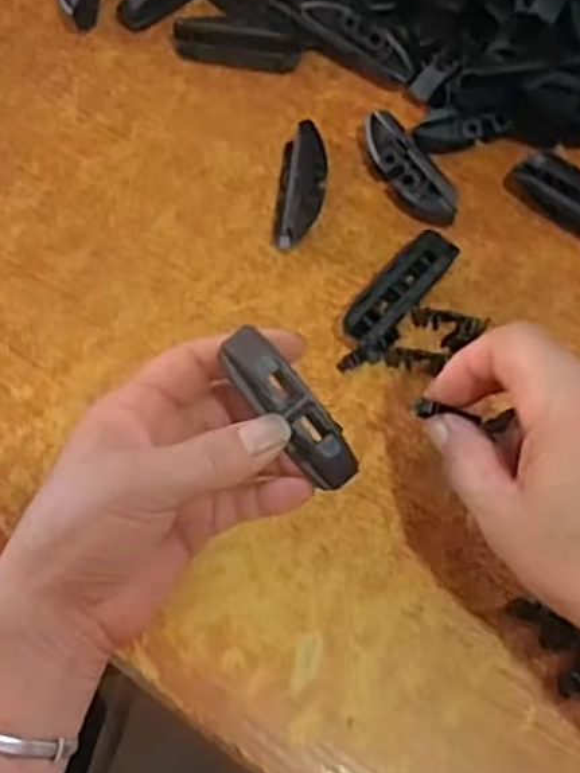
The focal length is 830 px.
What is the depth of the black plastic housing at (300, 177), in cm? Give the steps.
Edges: (309, 119), (291, 249)
Physical size ≈ 6.8 cm
Size in the image = √((309 − 291)² + (249 − 119)²) = 131 px
Depth = focal length × physical size ÷ size in the image = 830 × 6.8 ÷ 131 = 43.1 cm
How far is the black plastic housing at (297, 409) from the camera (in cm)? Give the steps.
Edges: (229, 335), (347, 484)
Physical size ≈ 7.4 cm
Size in the image = √((347 − 229)² + (484 − 335)²) = 190 px
Depth = focal length × physical size ÷ size in the image = 830 × 7.4 ÷ 190 = 32.3 cm
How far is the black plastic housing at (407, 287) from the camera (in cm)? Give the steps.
Edges: (445, 237), (349, 340)
Physical size ≈ 6.9 cm
Size in the image = √((445 − 349)² + (340 − 237)²) = 141 px
Depth = focal length × physical size ÷ size in the image = 830 × 6.9 ÷ 141 = 40.6 cm
